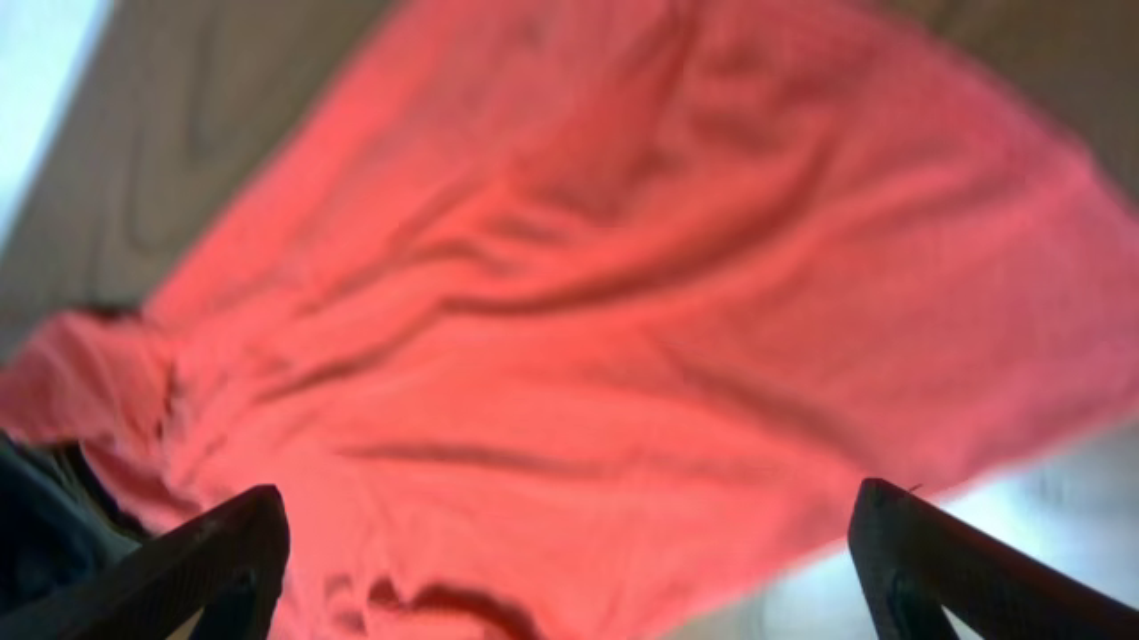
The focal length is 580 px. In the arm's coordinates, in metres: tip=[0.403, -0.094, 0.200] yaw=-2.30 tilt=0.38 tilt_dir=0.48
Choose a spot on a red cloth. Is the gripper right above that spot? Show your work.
Red cloth: pixel (666, 264)
Going straight down, the gripper lands at: (716, 271)
Error right in the picture ≈ -0.025 m
Error up in the picture ≈ 0.002 m
Picture right, in the arm's axes = (cos(yaw), sin(yaw)) = (cos(-2.30), sin(-2.30)) = (-0.666, -0.746)
Picture up, in the arm's axes = (-sin(yaw), cos(yaw)) = (0.746, -0.666)
Move = error right * picture right + error up * picture up = -0.025 * (-0.666, -0.746) + 0.002 * (0.746, -0.666) = (0.018, 0.017) m
Goal = tip + move = (0.403, -0.094) + (0.018, 0.017) = (0.421, -0.077) m
Distance to move = sqrt(0.018^2 + 0.017^2) = 0.025 m
Lined up (within 0.02 m)? 0.025 >= 0.02, so no
